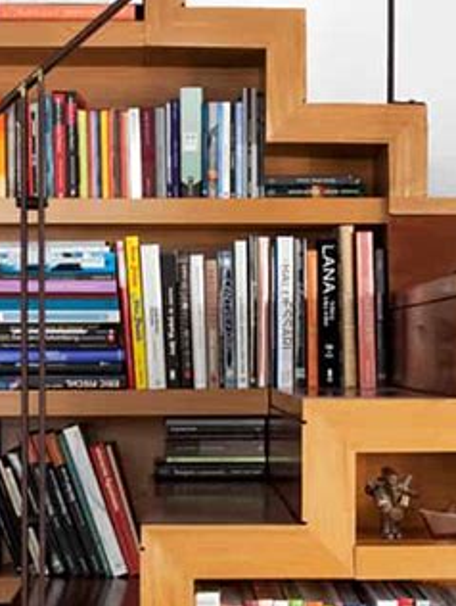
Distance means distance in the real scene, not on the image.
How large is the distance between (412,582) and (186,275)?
2.98ft

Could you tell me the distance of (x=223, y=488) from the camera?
8.48ft

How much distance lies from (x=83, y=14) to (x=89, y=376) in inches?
28.2

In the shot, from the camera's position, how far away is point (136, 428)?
293 cm

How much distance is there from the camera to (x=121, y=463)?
284 centimetres

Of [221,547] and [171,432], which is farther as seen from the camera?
[171,432]

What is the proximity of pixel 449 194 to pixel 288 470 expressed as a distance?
1150 mm

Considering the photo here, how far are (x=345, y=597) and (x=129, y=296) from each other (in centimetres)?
97

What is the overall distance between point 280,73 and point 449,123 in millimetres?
647

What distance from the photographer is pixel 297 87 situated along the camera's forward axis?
2666 millimetres

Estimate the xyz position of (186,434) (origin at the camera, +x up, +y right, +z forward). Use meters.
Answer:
(-0.26, -0.08, 2.71)

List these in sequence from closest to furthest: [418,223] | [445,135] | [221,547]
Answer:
[221,547], [418,223], [445,135]

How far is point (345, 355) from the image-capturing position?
2.70m

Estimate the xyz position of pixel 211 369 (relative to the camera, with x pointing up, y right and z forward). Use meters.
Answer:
(-0.13, -0.03, 2.78)

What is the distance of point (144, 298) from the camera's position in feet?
9.10

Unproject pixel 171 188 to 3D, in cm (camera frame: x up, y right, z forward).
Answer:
(23, -11, 280)

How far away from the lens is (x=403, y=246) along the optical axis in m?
2.66

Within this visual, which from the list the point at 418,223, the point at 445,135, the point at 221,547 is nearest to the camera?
the point at 221,547

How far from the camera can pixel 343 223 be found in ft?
8.98

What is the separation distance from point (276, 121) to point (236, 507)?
0.82m

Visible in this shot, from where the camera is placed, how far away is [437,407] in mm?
1925

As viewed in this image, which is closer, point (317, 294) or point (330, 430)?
point (330, 430)

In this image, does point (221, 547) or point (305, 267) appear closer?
point (221, 547)
